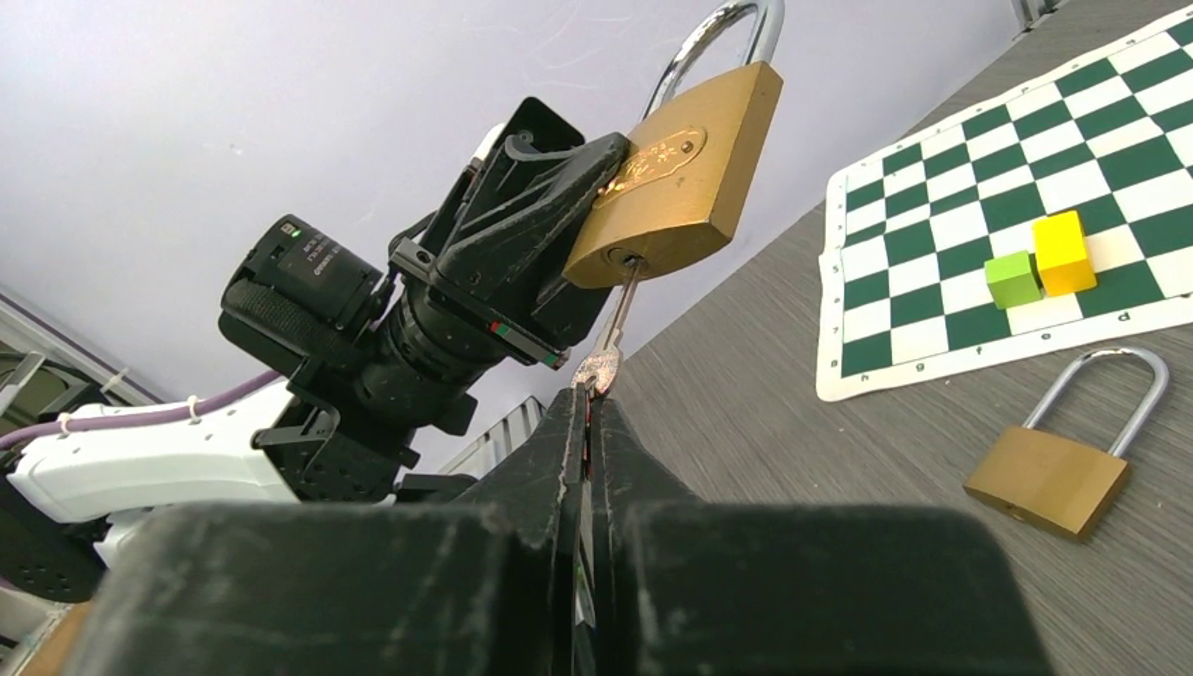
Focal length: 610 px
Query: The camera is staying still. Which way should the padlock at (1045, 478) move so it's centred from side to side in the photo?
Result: Left
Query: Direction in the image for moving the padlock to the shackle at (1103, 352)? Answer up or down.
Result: Up
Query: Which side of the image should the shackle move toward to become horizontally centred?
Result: Left
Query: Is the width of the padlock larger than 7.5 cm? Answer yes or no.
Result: No
